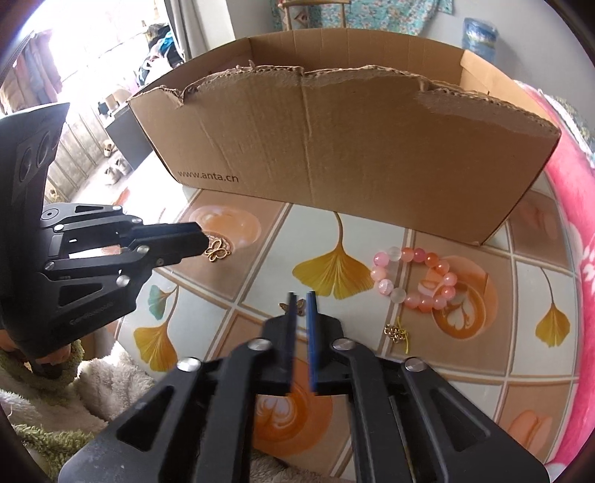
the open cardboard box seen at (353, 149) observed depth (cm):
11.6
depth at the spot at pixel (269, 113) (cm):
11.0
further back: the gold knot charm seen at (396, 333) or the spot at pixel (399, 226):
spot at pixel (399, 226)
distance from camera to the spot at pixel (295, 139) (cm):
12.3
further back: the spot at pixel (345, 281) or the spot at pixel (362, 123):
spot at pixel (345, 281)
